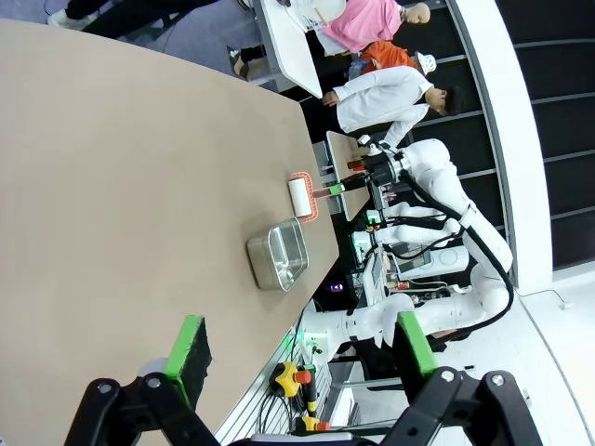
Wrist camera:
- hey which is further back, the roller seen at (299, 194) or the surface at (501, 203)
- The surface at (501, 203).
- distance camera the surface at (285, 430)
[m]
- 0.88 m.
- Camera-to-surface at (548, 259) range, in m?
- 3.80 m.
- Quick one: depth of the surface at (447, 186), in m?
- 0.82 m.
- How much further away from here is the surface at (469, 110) than the surface at (123, 295), in m?
- 3.63 m.
- what depth is the surface at (408, 37) at
[m]
- 3.95 m.
- Distance between the roller seen at (299, 194) and the surface at (123, 295) please
[m]
- 0.62 m.
